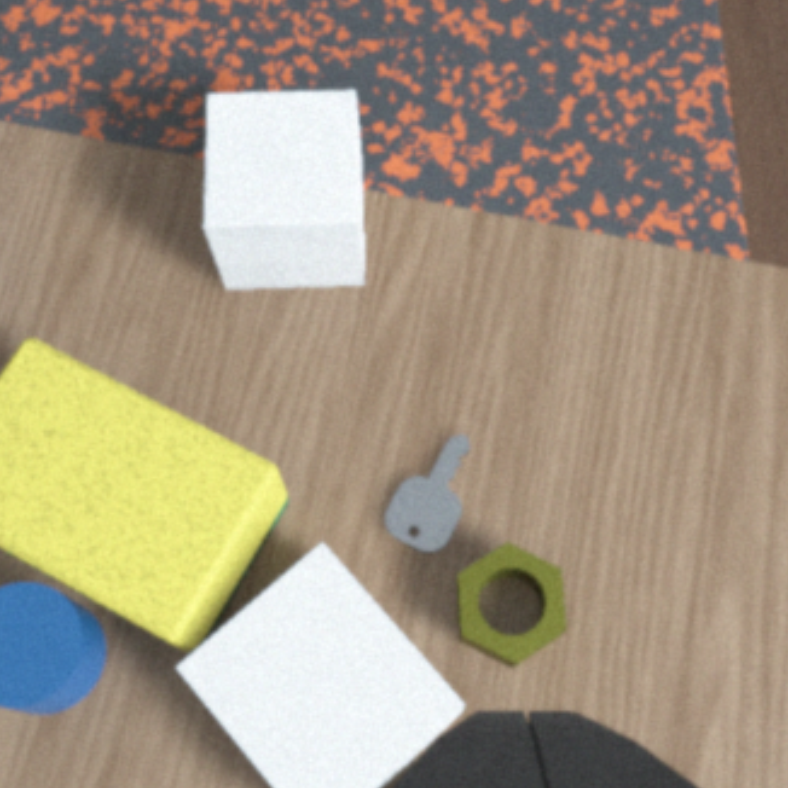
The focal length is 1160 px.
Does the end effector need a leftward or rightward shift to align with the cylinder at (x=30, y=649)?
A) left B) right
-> A
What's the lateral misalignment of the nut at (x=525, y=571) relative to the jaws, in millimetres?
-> right by 12 mm
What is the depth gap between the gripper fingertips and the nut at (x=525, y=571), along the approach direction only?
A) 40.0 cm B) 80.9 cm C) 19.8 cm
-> C
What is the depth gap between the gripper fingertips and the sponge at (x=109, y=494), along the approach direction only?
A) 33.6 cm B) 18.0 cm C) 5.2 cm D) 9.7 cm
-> B
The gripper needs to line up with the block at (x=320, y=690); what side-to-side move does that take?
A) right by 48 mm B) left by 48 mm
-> B
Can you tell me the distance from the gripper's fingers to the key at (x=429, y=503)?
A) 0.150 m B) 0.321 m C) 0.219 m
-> C
